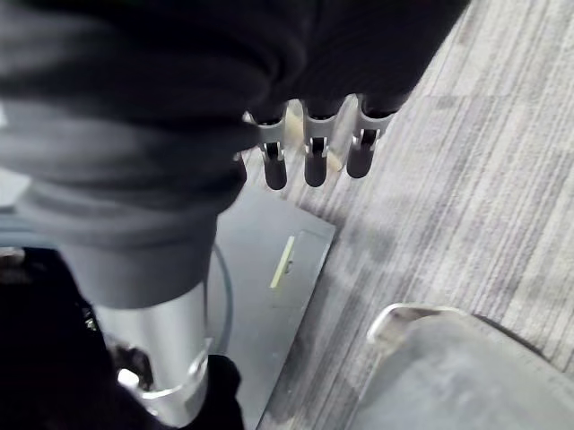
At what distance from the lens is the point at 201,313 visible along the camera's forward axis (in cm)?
8.5

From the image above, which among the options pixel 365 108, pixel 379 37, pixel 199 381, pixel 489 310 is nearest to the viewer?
pixel 379 37

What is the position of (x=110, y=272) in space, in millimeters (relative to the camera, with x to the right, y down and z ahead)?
(-37, 10, 65)

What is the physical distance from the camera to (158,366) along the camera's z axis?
84 mm

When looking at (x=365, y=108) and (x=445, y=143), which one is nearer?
(x=365, y=108)

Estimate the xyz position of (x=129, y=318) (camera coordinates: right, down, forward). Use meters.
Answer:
(-0.037, 0.023, 0.073)

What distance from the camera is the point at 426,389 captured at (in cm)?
27.2

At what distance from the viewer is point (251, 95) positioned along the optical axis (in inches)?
2.38

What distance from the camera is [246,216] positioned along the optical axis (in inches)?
14.59

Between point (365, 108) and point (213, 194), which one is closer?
point (213, 194)

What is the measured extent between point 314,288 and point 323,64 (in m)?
0.47

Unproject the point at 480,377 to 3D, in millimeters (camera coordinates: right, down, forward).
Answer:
(184, 133, 253)

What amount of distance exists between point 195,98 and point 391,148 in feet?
1.85

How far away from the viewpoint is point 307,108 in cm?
14.0

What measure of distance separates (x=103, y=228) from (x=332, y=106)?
11.3 centimetres

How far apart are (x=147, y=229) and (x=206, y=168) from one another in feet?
0.06

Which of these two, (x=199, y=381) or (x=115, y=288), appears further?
(x=199, y=381)

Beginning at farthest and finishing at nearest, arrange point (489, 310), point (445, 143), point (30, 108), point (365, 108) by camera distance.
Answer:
point (445, 143) > point (489, 310) > point (365, 108) > point (30, 108)

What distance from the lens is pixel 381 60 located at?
7.4 cm

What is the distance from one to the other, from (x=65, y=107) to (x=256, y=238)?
1.131 feet

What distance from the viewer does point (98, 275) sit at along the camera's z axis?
0.07m

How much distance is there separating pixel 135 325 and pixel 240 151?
5.2cm

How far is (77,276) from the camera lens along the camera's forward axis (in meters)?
0.07
